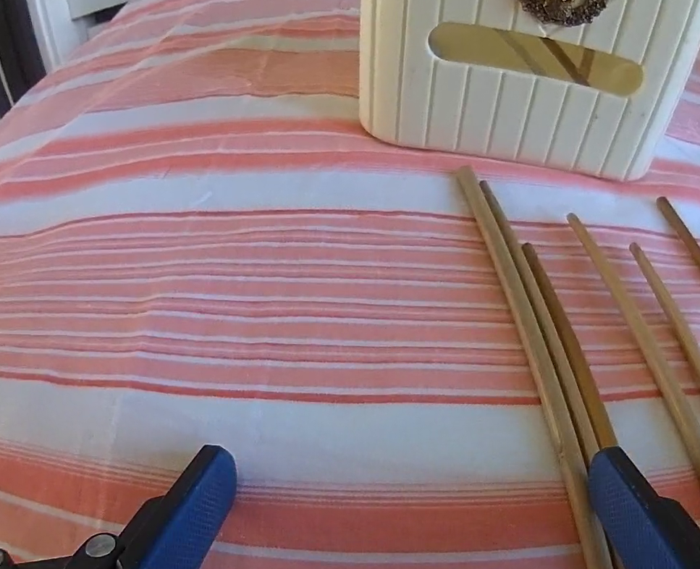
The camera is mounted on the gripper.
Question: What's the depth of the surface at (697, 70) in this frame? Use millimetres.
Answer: 353 mm

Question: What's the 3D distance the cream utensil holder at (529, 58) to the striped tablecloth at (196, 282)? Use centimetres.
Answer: 16.2 cm

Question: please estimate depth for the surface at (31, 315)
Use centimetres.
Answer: 15.3 cm

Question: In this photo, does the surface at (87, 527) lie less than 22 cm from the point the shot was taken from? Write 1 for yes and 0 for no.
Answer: 1

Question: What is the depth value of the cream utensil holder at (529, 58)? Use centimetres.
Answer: 16.3 cm

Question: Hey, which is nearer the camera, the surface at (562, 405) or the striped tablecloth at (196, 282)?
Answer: the surface at (562, 405)

